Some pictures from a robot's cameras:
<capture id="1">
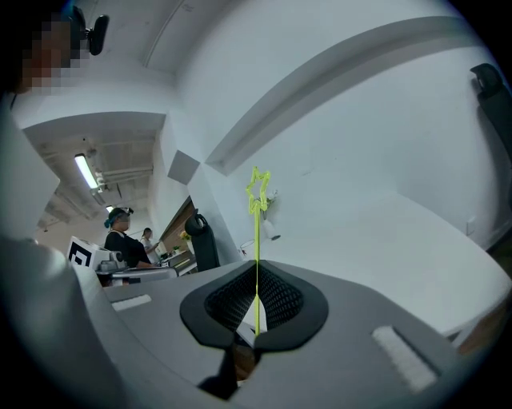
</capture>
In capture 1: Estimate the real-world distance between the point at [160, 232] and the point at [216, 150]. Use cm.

383.0 cm

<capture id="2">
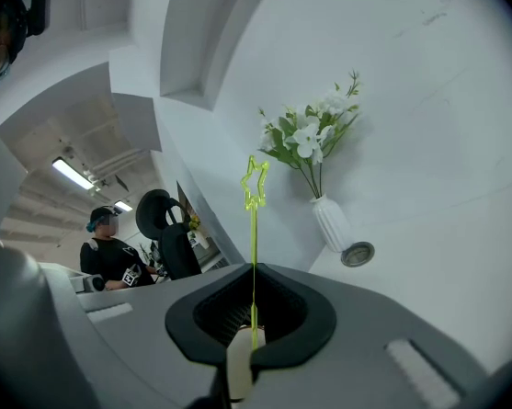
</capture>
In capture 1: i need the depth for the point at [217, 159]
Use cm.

91.1 cm

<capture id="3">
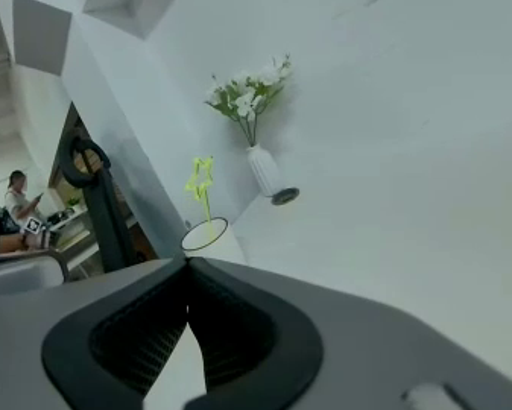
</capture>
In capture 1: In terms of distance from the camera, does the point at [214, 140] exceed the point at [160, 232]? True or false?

False

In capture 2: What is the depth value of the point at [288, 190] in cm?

40.2 cm

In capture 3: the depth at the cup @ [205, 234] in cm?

34.8 cm

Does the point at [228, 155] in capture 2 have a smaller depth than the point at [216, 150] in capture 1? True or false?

True

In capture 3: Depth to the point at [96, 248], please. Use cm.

95.3 cm

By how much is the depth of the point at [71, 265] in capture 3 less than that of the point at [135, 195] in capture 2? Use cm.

276.2 cm

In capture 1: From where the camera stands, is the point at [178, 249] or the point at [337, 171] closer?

The point at [337, 171]

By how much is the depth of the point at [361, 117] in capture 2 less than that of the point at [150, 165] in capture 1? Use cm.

209.9 cm

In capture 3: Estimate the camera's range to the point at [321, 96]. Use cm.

44.1 cm

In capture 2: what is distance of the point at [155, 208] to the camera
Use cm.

39.5 cm

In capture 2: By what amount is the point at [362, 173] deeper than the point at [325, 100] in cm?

8.0 cm

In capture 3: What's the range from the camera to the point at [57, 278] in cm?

11.0 cm

